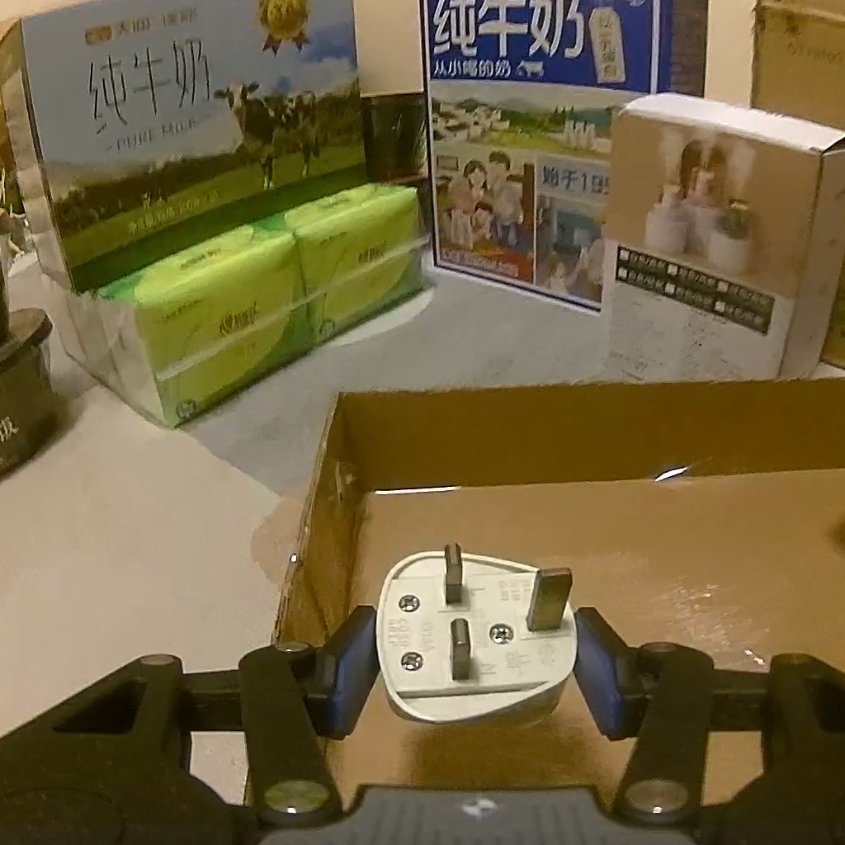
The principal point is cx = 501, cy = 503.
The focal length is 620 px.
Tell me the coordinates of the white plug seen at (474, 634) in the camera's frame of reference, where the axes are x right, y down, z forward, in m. -0.001, 0.037, 0.137
